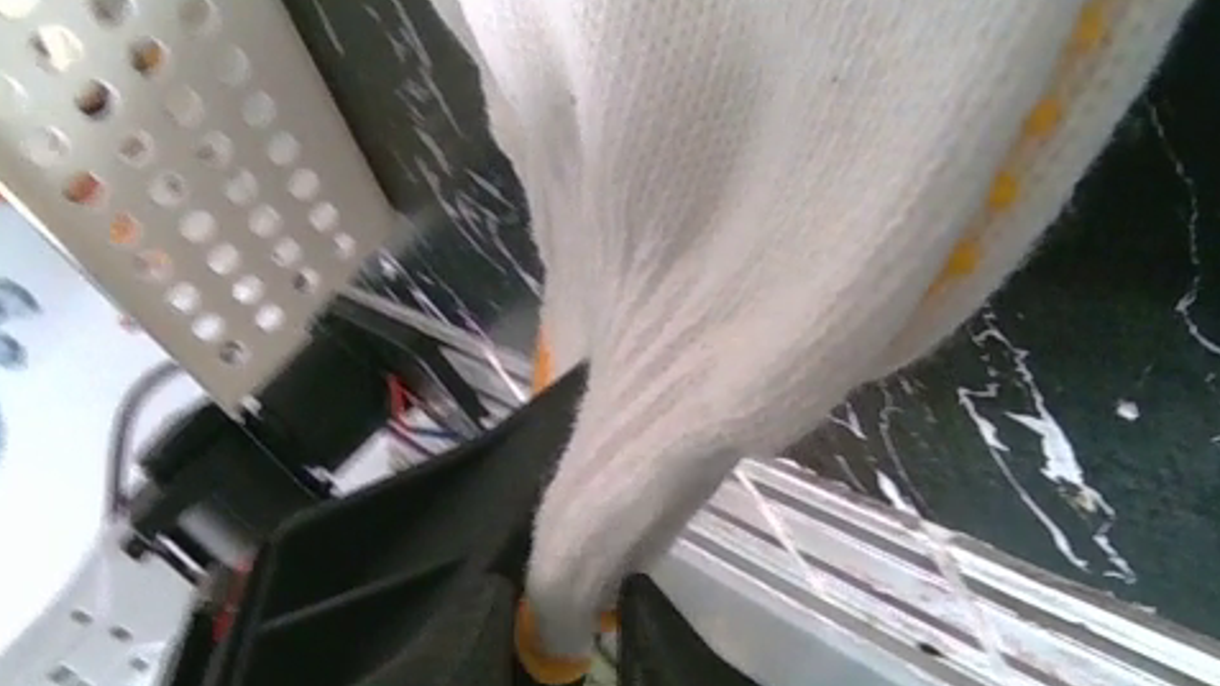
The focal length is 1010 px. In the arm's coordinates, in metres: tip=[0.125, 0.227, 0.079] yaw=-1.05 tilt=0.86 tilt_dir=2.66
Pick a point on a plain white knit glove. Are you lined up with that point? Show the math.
Plain white knit glove: at (804, 75)
Spot straight below the gripper: (565, 591)
Offset right in the image ≈ -0.013 m (measured parallel to the ground, though from here the point appears right of the landing spot)
Offset up in the image ≈ 0.064 m
Image right, in the arm's axes = (cos(yaw), sin(yaw)) = (cos(-1.05), sin(-1.05)) = (0.498, -0.867)
Image up, in the arm's axes = (-sin(yaw), cos(yaw)) = (0.867, 0.498)
Move = offset right × image right + offset up × image up = -0.013 × (0.498, -0.867) + 0.064 × (0.867, 0.498) = (0.049, 0.043) m
Goal = tip + move = (0.125, 0.227) + (0.049, 0.043) = (0.174, 0.270) m
Length of the move = √(0.049² + 0.043²) = 0.065 m
Lined up (within 0.02 m)? 0.065 ≥ 0.02, so no
